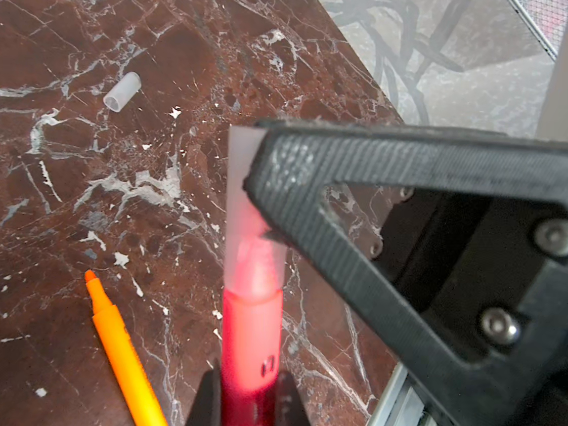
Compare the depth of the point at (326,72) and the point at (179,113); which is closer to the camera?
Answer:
The point at (326,72) and the point at (179,113) differ in depth, and the closer of them is the point at (179,113).
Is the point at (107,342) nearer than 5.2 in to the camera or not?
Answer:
no
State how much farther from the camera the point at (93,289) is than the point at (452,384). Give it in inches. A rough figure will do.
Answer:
The additional distance from the camera to the point at (93,289), beyond the point at (452,384), is 5 in.
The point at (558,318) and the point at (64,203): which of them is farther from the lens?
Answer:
In this photo, of the point at (558,318) and the point at (64,203), the more distant one is the point at (64,203).
